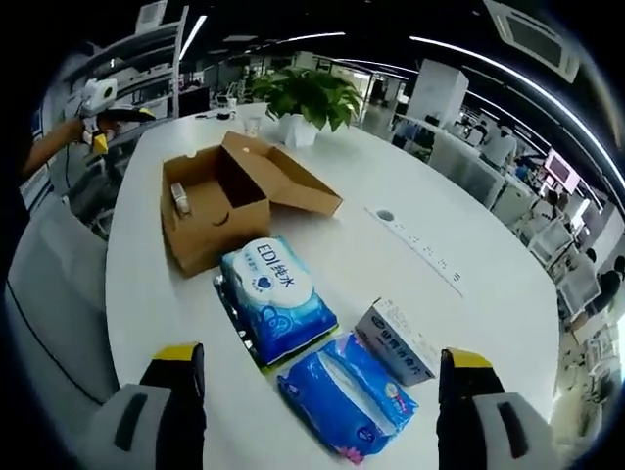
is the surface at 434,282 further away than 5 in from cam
yes

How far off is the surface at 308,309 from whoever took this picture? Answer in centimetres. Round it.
Somewhere near 20 cm.

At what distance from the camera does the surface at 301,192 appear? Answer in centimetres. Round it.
Its depth is about 31 cm.

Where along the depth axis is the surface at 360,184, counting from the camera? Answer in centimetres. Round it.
55 cm, roughly.

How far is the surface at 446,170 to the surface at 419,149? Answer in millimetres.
About 3610 mm apart.

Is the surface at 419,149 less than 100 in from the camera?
no

